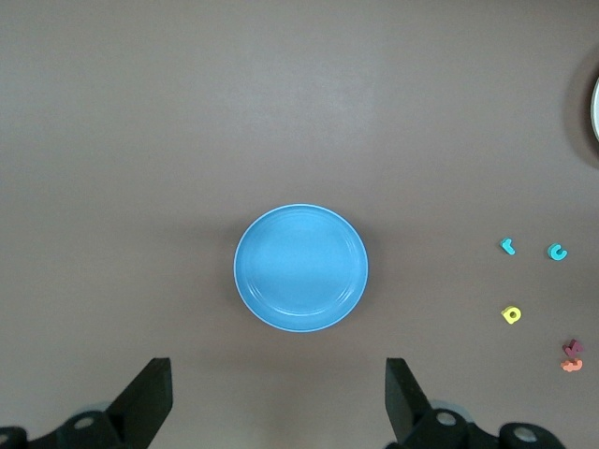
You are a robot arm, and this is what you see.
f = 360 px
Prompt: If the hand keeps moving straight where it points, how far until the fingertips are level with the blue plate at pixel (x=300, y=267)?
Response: 39.1 centimetres

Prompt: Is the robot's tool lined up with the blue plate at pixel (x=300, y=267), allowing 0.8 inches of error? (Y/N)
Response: N

